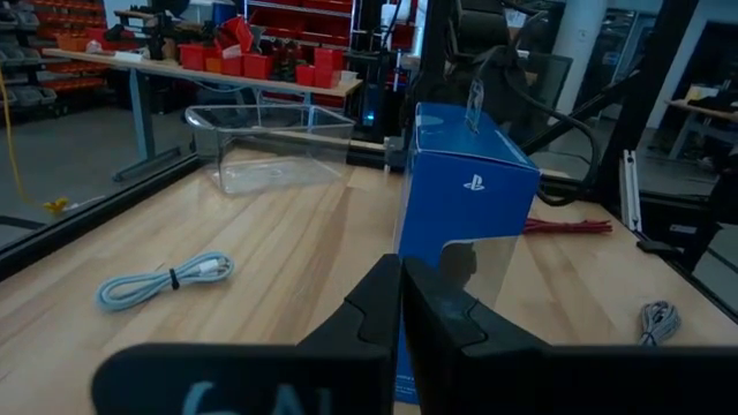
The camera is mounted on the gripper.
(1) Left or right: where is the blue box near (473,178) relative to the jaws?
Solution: Right
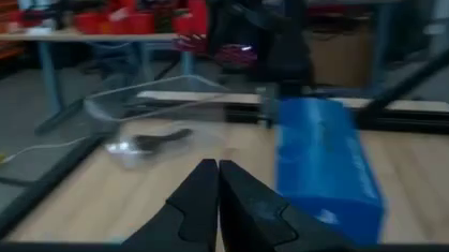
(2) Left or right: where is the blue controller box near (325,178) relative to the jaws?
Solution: Right
